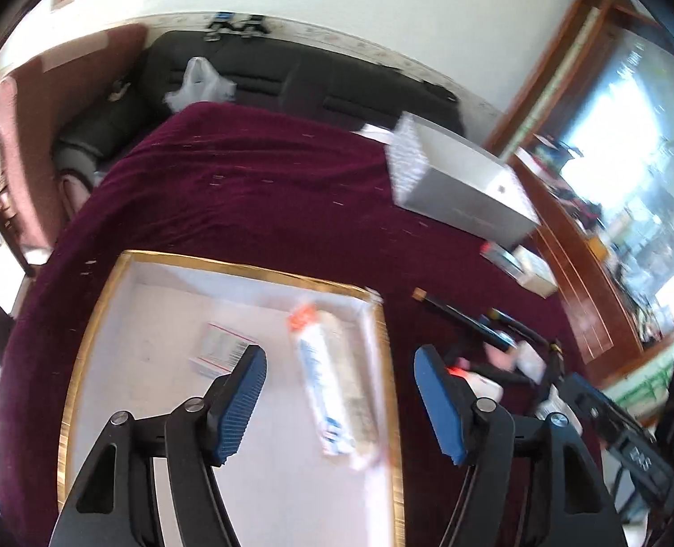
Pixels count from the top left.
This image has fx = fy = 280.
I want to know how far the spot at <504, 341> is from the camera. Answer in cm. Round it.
It's roughly 29cm from the lens.
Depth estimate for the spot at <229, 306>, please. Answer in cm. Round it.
It's 23cm away.
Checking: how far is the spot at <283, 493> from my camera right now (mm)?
Its depth is about 149mm.
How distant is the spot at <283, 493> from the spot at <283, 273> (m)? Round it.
That's roughly 0.18m.
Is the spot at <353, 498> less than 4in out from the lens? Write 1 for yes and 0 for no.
0
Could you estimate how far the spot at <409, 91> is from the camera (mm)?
I'd say 1192mm.
